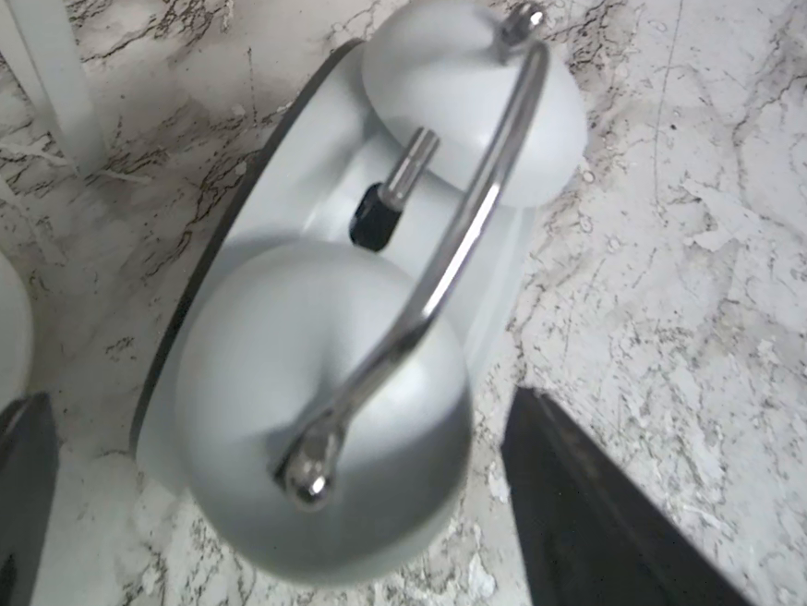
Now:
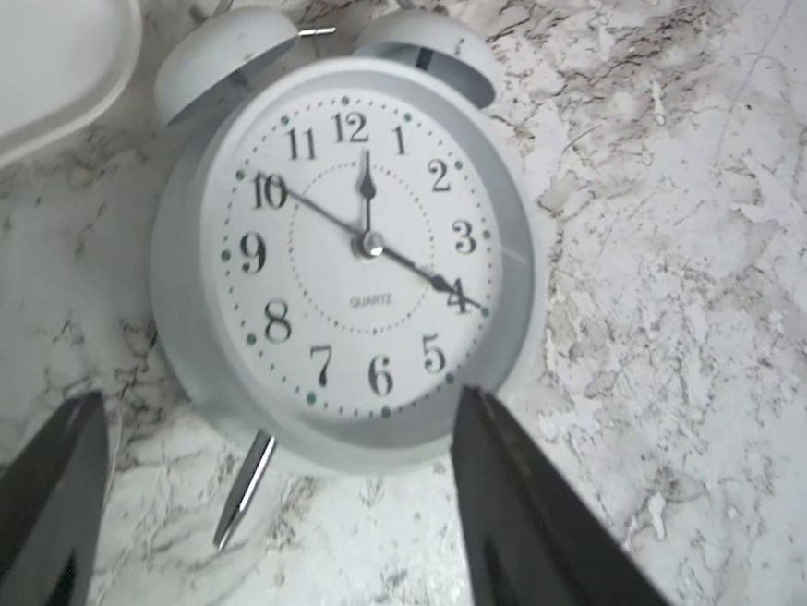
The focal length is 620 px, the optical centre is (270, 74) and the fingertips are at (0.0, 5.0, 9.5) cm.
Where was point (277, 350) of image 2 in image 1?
out of view
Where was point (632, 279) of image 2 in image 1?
[607, 366]
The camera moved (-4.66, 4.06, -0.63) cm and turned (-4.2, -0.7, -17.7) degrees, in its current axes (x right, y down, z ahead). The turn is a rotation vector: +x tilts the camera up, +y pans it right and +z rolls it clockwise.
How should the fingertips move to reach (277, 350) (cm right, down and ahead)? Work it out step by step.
Match in image 1: out of view, so can't triangulate
Depth by eye ≈ 14.7 cm
Right of the camera ≈ 0.2 cm
Down from the camera ≈ 6.1 cm
From the fingertips = (right, down, depth) − fingertips = (0.2, 6.1, 14.7) − (0.0, 5.0, 9.5) = (0.2, 1.1, 5.2) cm
Would closing now pinch that exact spot? no
